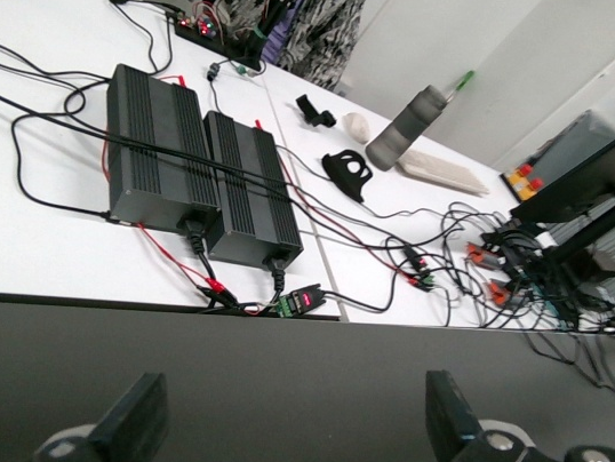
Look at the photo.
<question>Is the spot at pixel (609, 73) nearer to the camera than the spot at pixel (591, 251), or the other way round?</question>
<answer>the spot at pixel (591, 251)</answer>
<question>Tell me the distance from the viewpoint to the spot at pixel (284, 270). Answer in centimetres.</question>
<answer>60.5 centimeters</answer>
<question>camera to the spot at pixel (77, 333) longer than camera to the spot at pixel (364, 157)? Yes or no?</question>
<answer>no</answer>
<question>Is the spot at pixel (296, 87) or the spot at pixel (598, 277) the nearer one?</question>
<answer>the spot at pixel (296, 87)</answer>
